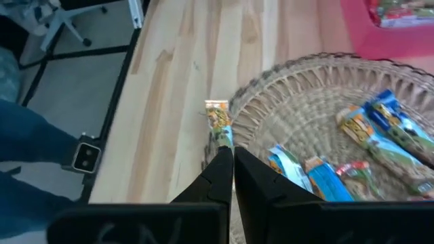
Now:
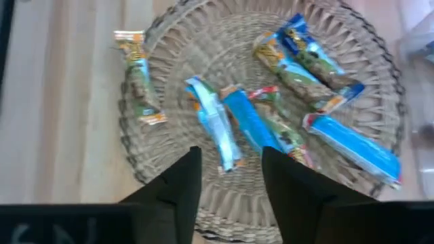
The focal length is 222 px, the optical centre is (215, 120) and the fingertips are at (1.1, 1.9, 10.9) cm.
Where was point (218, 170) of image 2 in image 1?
out of view
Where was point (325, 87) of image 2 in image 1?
[430, 169]
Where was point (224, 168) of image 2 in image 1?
out of view
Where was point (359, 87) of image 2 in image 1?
out of view
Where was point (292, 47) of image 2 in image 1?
[382, 122]
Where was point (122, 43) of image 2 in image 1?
[211, 111]
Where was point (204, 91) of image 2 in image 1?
[288, 161]
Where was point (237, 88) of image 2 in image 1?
[322, 161]
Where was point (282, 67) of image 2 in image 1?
[373, 143]
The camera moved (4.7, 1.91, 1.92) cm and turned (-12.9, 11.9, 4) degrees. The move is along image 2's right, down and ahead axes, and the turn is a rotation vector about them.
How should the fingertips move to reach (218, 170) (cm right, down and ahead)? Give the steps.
In image 1: out of view, so can't triangulate
Depth by eye: about 28.1 cm
Right of the camera = (x - centre x) * depth / focal length = (218 - 215) * 28.1 / 222 = 0.4 cm
Down from the camera = (y - centre y) * depth / focal length = (170 - 120) * 28.1 / 222 = 6.3 cm
From the fingertips = (right, down, depth) - fingertips = (0.4, 6.3, 28.1) - (1.1, 1.9, 10.9) = (-0.7, 4.4, 17.2) cm
Is that point where the fingertips would close? no
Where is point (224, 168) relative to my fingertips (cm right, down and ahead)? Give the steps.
In image 1: out of view, so can't triangulate
Depth by eye: about 25.5 cm
Right of the camera = (x - centre x) * depth / focal length = (224 - 215) * 25.5 / 222 = 1.0 cm
Down from the camera = (y - centre y) * depth / focal length = (168 - 120) * 25.5 / 222 = 5.5 cm
From the fingertips = (right, down, depth) - fingertips = (1.0, 5.5, 25.5) - (1.1, 1.9, 10.9) = (-0.1, 3.6, 14.6) cm
Is that point where the fingertips would close? no
